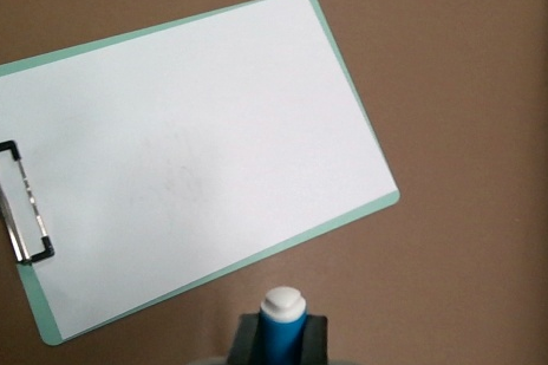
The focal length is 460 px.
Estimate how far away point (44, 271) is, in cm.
34.0
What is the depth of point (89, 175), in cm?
36.1
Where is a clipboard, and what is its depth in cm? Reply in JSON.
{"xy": [164, 156], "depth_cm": 37.7}
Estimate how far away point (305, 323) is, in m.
0.15
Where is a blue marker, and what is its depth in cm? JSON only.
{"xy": [282, 307], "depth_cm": 15.2}
